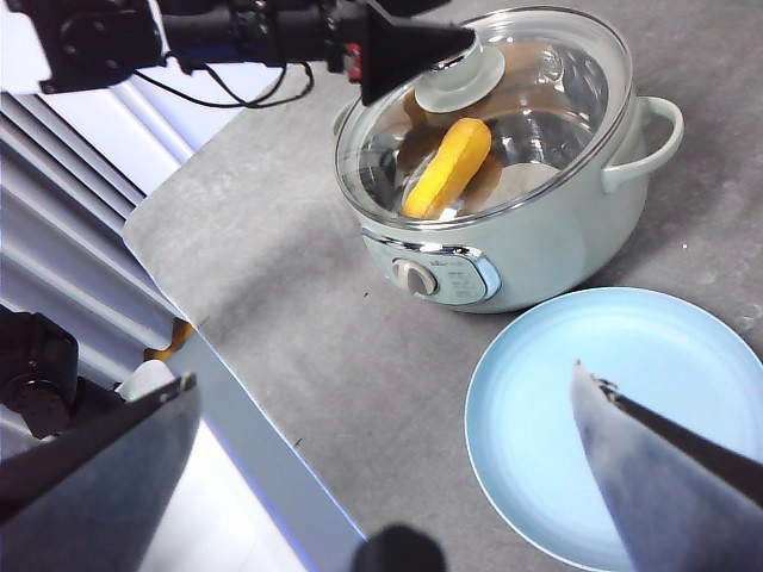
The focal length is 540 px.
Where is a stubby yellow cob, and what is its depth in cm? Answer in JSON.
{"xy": [465, 148], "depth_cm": 48.4}
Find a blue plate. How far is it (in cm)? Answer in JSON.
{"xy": [674, 358], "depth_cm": 38.7}
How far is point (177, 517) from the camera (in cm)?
49.0
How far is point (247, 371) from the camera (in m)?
0.55
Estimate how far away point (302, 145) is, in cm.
75.1
